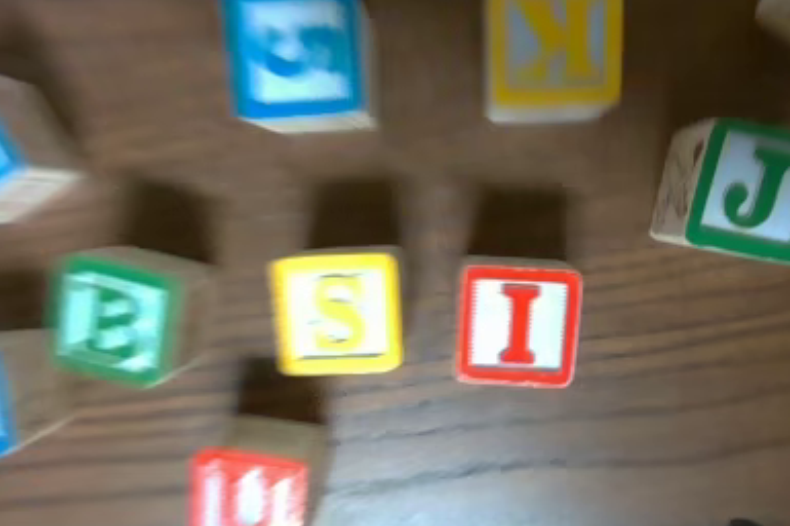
grip width for the red-framed cube at pixel x=520, y=313:
0.029 m
the yellow block at pixel x=337, y=292 z distance from camera:
0.168 m
the yellow block at pixel x=337, y=292 width estimate:
0.032 m
straight-line distance the yellow block at pixel x=337, y=292 to the red-framed cube at pixel x=520, y=313:
0.046 m
measured depth of the red-framed cube at pixel x=520, y=313:
0.166 m
